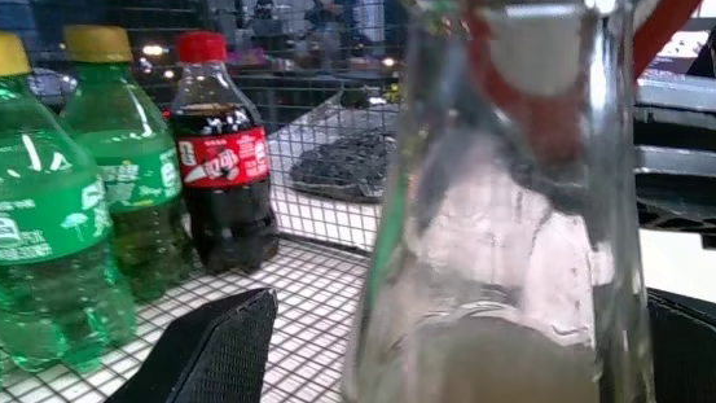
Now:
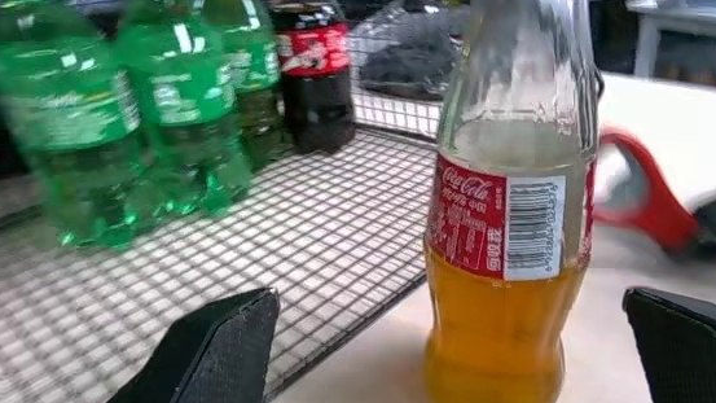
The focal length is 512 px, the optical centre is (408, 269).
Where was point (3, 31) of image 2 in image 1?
out of view
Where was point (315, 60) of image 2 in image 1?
[224, 169]
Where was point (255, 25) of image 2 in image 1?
[148, 131]
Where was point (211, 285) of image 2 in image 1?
out of view
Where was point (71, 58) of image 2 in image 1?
out of view
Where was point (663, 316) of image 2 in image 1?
on the gripper
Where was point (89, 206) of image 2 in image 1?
out of view
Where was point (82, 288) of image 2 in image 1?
out of view
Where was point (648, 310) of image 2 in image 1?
on the gripper
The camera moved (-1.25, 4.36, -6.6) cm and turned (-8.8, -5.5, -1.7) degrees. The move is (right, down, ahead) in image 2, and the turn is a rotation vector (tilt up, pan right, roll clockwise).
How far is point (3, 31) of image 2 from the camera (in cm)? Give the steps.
Match in image 1: out of view, so can't triangulate
Depth: about 24.9 cm
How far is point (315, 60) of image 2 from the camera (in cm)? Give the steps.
Match in image 1: (224, 169)
Lens distortion: small
Without the rotation = (224, 169) rotated by (8.8, 5.5, 1.7) degrees = (275, 84)
Shift in x = 275 - 315 = -40 px
Pixels from centre = 275 - 408 = -133 px
Depth = (focal length * move right - pixels from centre * move ahead) / shift = (512 * (-1.25) - (-133) * (-6.6)) / (-40) = (-640 - 877.8) / (-40) = -1517.8 / (-40) = 37.9 cm
